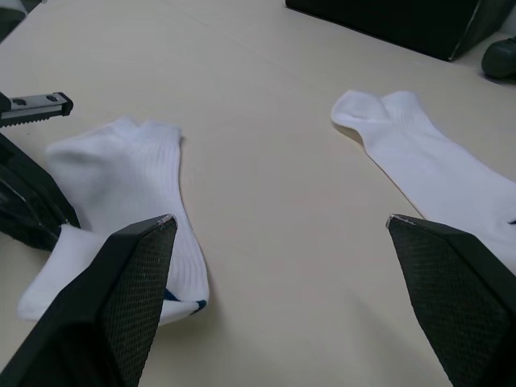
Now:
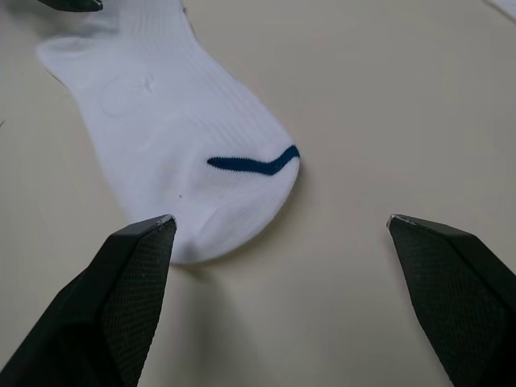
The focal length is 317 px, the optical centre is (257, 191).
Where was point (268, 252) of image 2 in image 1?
out of view
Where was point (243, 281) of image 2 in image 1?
out of view
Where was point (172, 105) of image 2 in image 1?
hidden
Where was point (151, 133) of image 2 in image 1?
hidden
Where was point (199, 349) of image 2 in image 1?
out of view
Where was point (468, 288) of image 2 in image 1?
on the gripper
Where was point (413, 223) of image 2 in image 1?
on the gripper
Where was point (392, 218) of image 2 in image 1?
on the gripper
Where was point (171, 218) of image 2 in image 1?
on the gripper
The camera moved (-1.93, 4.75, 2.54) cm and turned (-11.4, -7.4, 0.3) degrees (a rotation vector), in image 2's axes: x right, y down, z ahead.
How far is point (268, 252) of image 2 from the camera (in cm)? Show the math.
Match in image 1: out of view, so can't triangulate
Depth by eye ≈ 11.8 cm
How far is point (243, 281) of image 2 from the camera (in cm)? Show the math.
Match in image 1: out of view, so can't triangulate
Depth by eye ≈ 11.3 cm
